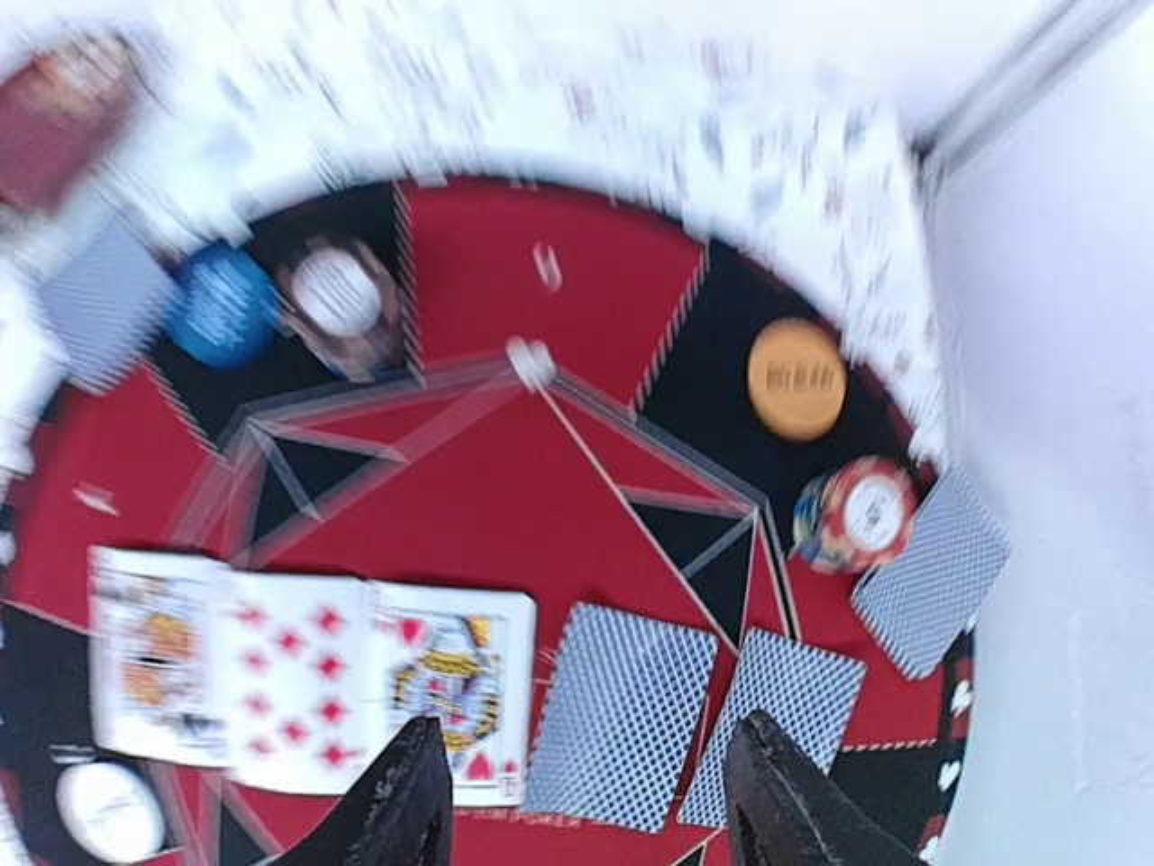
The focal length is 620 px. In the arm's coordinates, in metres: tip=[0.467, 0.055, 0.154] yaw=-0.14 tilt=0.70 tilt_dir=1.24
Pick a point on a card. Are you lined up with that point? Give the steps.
Card: at (157, 708)
Spot straight below the gripper: (530, 655)
Error right in the image ≈ -0.155 m
Error up in the image ≈ -0.031 m
Image right, in the arm's axes = (cos(yaw), sin(yaw)) = (cos(-0.14), sin(-0.14)) = (0.990, -0.140)
Image up, in the arm's axes = (-sin(yaw), cos(yaw)) = (0.140, 0.990)
Move = error right · image right + error up · image up = -0.155 · (0.990, -0.140) + (-0.031) · (0.140, 0.990) = (-0.158, -0.009) m
Goal = tip + move = (0.467, 0.055) + (-0.158, -0.009) = (0.309, 0.046) m
Length of the move = √((-0.158)² + (-0.009)²) = 0.158 m
Lined up (within 0.02 m)? 0.158 ≥ 0.02, so no
